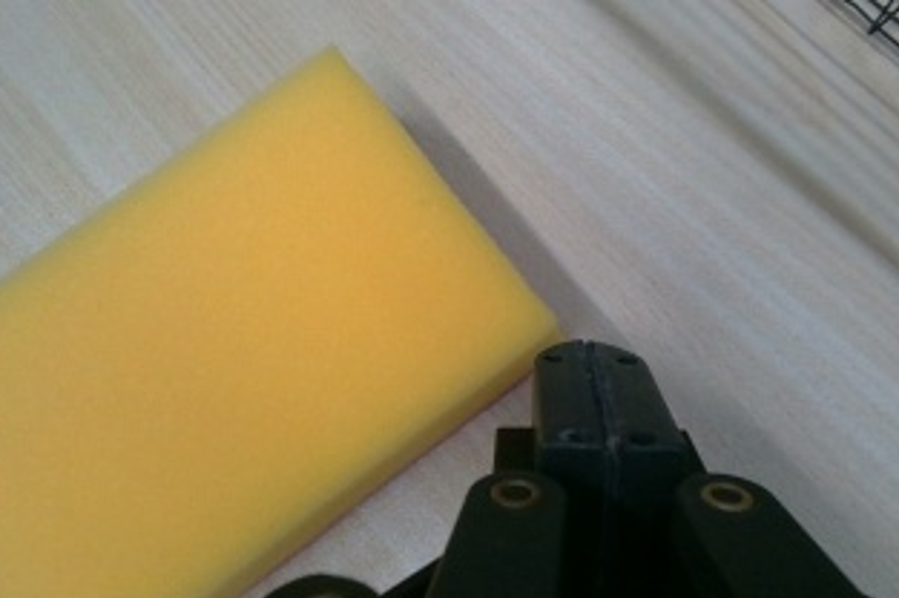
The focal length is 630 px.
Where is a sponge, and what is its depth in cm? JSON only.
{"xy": [182, 389], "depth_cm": 10.7}
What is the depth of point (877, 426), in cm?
12.5
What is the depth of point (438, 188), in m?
0.11
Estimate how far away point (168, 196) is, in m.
0.11
